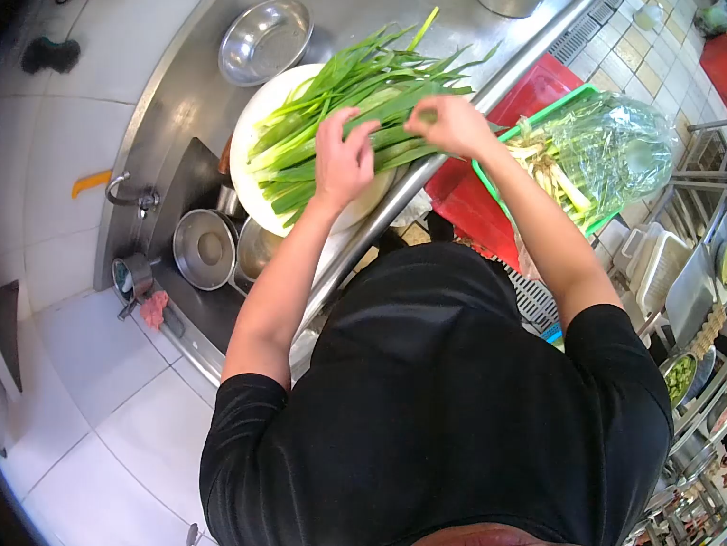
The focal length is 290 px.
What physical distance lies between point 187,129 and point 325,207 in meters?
0.601

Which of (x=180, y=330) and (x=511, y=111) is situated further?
(x=180, y=330)

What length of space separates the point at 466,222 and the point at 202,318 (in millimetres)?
995

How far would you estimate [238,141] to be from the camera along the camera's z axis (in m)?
0.543

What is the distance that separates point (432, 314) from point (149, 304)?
0.990 meters

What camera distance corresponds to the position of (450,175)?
2.625 ft

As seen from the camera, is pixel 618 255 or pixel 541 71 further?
pixel 618 255

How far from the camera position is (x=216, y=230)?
0.925 metres

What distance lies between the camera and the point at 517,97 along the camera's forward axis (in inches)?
26.49

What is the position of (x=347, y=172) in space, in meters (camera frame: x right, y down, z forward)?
(-0.024, -0.142, 0.398)

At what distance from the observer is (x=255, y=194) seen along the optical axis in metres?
0.554

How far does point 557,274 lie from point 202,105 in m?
0.896

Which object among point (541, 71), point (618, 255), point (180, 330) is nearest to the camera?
point (541, 71)

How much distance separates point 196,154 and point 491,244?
38.37 inches

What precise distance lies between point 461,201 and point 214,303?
0.918 metres

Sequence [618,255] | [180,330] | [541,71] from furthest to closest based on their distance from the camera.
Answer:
[618,255] > [180,330] > [541,71]

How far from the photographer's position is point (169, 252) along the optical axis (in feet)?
3.170

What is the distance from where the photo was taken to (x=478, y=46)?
1.505 feet

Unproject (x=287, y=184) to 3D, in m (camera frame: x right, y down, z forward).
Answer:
(-0.149, -0.167, 0.531)

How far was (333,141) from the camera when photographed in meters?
0.379

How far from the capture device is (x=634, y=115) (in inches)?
16.10

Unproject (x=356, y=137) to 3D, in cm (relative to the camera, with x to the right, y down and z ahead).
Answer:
(-1.4, -18.9, 38.1)
